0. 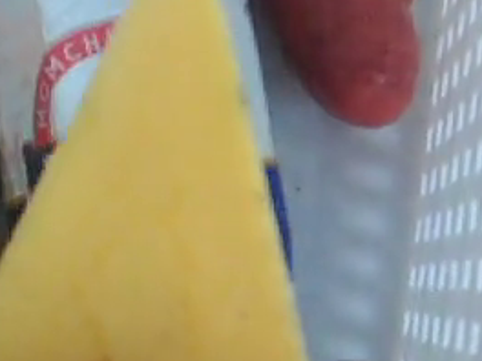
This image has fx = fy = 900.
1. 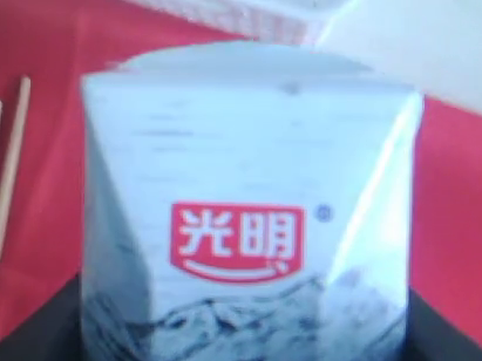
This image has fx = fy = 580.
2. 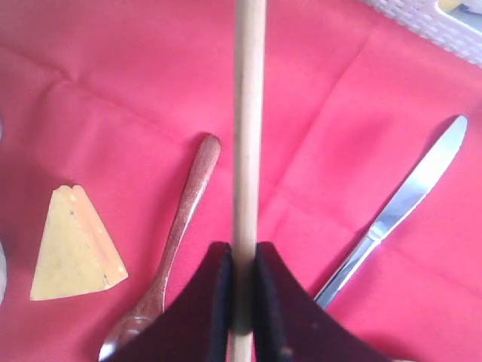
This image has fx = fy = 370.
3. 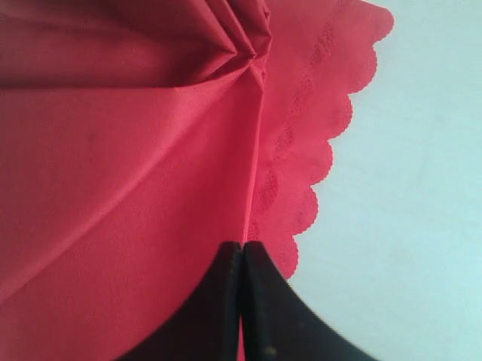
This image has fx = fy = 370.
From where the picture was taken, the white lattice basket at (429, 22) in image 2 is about 227 mm away.
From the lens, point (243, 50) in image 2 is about 89 mm away.
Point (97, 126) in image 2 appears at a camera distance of 258 mm.
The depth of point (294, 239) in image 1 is 76 mm.
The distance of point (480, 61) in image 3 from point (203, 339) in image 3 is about 319 mm.
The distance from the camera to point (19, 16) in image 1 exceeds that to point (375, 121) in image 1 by 195 mm.
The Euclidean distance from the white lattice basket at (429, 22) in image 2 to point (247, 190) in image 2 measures 195 mm.
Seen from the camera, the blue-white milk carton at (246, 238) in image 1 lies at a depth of 76 mm.
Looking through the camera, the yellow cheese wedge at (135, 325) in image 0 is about 95 mm away.
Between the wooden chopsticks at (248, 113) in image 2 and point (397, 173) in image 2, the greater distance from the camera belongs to point (397, 173) in image 2.
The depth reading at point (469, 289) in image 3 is 270 mm.
